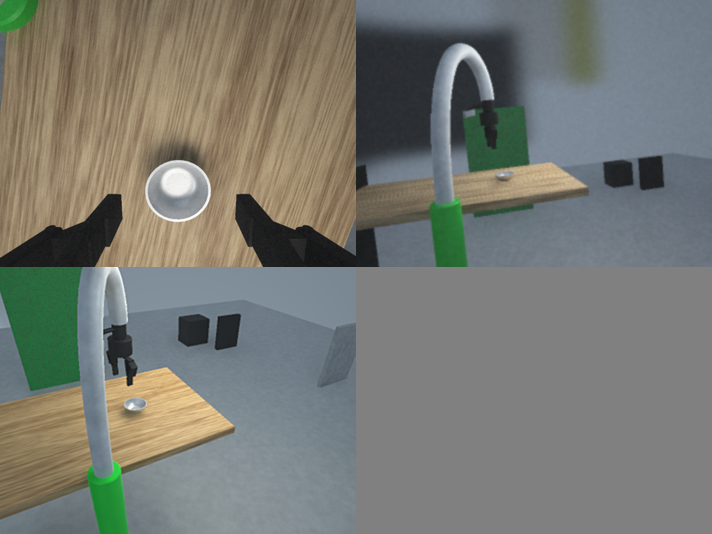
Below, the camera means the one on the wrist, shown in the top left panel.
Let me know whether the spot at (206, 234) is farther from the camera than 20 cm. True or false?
True
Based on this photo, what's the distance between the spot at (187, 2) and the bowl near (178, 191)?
~25 cm
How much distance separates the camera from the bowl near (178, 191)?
~29 cm
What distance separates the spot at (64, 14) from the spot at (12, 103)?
~13 cm
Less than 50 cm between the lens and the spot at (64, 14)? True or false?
True
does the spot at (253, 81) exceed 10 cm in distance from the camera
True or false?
True
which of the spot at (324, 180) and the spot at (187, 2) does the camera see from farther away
The spot at (324, 180)
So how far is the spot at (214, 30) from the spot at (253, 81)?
~8 cm
